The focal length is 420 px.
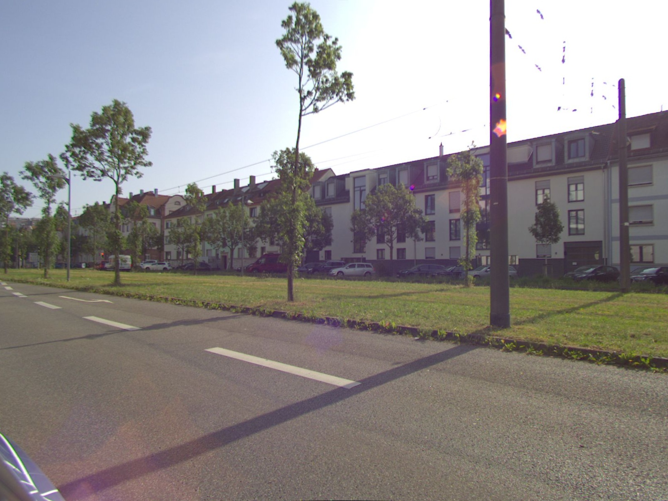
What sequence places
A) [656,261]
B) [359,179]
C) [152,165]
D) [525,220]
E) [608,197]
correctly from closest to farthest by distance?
[152,165]
[656,261]
[608,197]
[525,220]
[359,179]

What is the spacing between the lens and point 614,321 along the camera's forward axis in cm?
819

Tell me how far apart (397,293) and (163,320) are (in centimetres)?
948

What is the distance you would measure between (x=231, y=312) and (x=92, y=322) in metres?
3.29

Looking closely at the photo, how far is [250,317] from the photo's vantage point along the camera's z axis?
1060cm

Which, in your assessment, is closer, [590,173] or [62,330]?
[62,330]

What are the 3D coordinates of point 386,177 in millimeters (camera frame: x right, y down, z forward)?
(6335, -8514, 49872)

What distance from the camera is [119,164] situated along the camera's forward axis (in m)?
20.9

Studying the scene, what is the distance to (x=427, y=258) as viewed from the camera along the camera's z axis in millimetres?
45026

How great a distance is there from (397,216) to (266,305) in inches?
986

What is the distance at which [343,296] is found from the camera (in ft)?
50.6

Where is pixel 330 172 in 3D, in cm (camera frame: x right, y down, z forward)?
(-41, -1154, 6321)

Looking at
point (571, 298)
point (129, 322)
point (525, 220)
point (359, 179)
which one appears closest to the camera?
point (129, 322)

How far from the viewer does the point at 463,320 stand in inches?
334

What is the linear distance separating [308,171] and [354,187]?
970 inches

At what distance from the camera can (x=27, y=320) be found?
10822 millimetres

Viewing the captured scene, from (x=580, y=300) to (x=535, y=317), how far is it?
628cm

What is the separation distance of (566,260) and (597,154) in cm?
924

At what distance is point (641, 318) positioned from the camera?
359 inches

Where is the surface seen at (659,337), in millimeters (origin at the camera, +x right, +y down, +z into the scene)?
(5129, 1342, 6425)

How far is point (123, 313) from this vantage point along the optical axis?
11970 millimetres

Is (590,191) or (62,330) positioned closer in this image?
(62,330)

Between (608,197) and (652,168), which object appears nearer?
(652,168)
